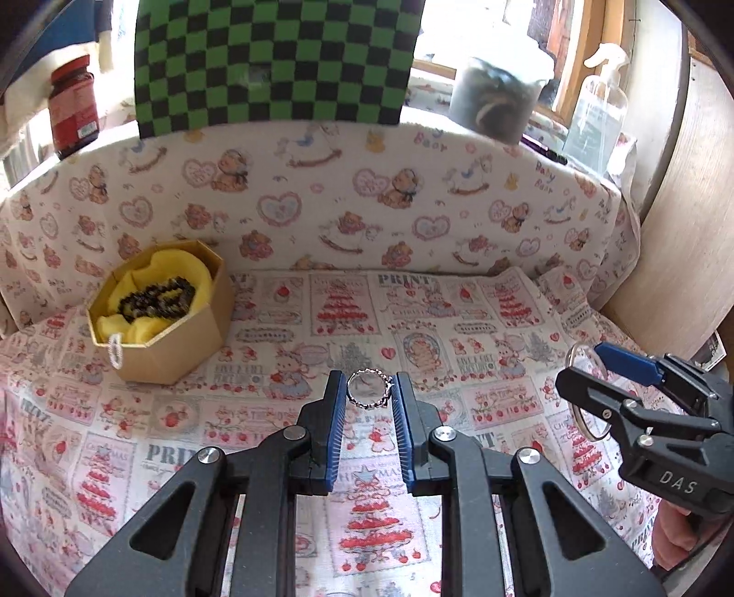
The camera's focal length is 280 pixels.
camera-nearest of pixel (169, 309) and pixel (322, 113)	Pixel (322, 113).
distance camera to pixel (192, 355)	16.0 centimeters.
camera-to-pixel (191, 323) distance	15.0 centimeters.
camera range gap pixel (506, 92) over pixel (271, 532)	12.5 centimeters.
pixel (498, 368) camera distance	20.7 centimeters.
